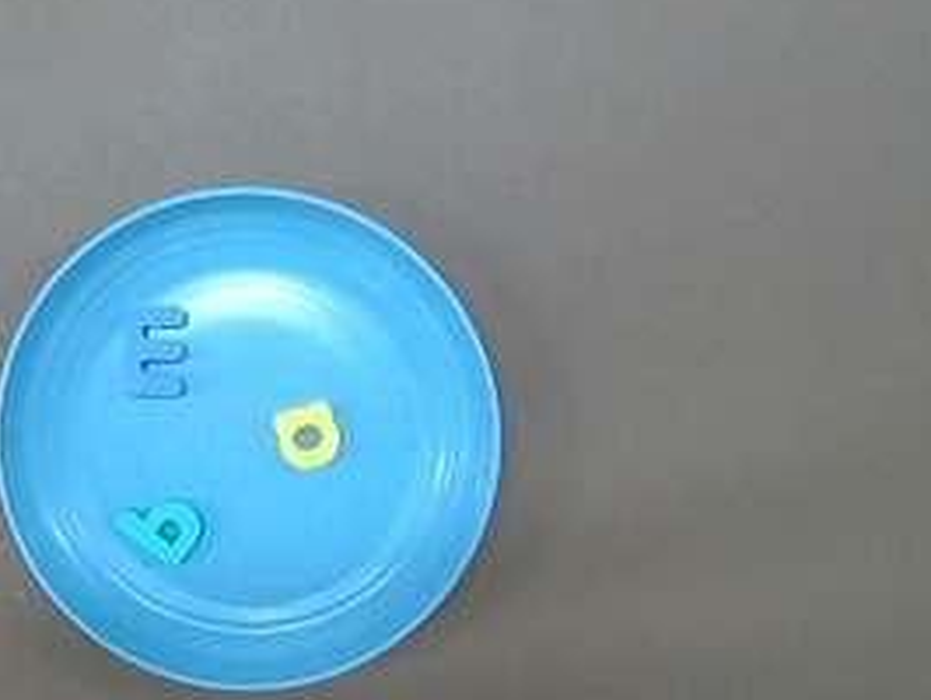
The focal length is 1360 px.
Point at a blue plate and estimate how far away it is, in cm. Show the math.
Pixel: (250, 418)
Endpoints: (246, 190), (246, 687)
Apparent span = 687 − 190 = 497 px
Physical span ≈ 19.7 cm
Depth = focal length × physical span / apparent span = 1360 × 19.7 / 497 = 53.9 cm
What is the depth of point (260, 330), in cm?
54.6
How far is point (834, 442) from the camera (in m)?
0.553
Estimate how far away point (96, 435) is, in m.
0.548
